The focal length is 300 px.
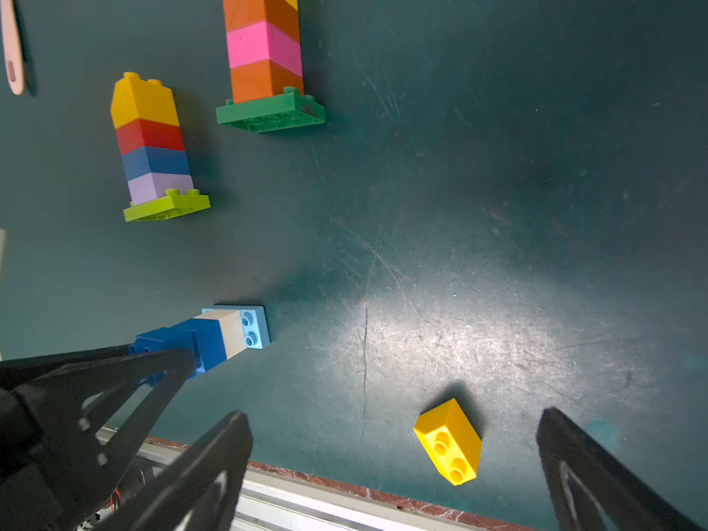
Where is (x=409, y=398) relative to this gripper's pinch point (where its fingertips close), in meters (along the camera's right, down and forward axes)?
(0.029, 0.039, 0.115)

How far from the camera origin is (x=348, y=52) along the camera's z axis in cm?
19.1

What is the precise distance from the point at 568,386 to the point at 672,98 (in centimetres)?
14.5

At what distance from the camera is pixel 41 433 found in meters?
0.147

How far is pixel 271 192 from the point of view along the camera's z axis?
0.785 feet

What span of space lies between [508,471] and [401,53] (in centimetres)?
25.4

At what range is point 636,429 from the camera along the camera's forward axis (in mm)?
147

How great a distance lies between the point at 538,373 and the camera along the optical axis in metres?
0.166

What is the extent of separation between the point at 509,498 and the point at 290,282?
0.209m

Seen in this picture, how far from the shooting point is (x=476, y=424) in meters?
0.190

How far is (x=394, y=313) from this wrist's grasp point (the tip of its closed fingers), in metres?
0.113

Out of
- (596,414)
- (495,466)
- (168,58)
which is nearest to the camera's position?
(596,414)

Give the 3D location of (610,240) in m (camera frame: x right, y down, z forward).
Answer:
(0.132, -0.012, 0.139)

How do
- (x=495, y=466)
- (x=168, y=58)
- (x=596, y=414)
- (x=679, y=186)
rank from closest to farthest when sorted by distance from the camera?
(x=679, y=186) < (x=596, y=414) < (x=495, y=466) < (x=168, y=58)

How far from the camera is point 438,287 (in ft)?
0.614

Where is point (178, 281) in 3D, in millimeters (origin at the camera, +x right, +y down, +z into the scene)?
(-169, 14, 313)

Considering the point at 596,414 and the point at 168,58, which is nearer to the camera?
the point at 596,414

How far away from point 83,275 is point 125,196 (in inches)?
5.44

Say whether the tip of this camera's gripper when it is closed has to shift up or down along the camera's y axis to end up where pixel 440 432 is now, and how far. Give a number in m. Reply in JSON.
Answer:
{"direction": "down", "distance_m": 0.043}

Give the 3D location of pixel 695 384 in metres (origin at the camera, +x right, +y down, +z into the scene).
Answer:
(0.172, 0.056, 0.131)

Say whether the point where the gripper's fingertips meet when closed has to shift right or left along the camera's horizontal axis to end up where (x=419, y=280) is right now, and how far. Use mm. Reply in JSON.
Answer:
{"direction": "right", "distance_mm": 32}

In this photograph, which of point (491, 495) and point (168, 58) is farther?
point (168, 58)

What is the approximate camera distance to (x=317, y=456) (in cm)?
26.4

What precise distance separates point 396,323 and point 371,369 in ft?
0.135

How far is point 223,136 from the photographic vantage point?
0.830ft

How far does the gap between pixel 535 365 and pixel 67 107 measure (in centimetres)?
50.0

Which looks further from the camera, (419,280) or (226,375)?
(226,375)
